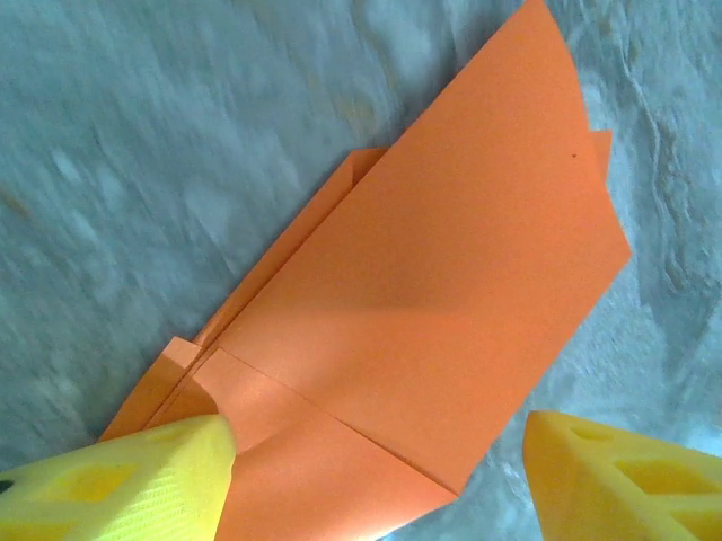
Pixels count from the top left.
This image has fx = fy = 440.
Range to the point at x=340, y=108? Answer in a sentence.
From where the picture was taken, the point at x=340, y=108 is about 3.4in away.
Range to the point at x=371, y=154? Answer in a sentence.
The camera is separated from the point at x=371, y=154 by 3.6in.
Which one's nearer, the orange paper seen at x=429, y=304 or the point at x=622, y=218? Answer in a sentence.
Between the orange paper seen at x=429, y=304 and the point at x=622, y=218, the one closer to the camera is the orange paper seen at x=429, y=304.
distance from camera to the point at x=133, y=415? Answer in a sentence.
Measured from the camera, the point at x=133, y=415 is 3.2in away.
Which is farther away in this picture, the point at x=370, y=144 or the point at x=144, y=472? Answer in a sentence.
Comparing the point at x=144, y=472 and the point at x=370, y=144, the more distant object is the point at x=370, y=144.
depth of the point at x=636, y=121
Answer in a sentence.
The point at x=636, y=121 is at a depth of 5.3in.
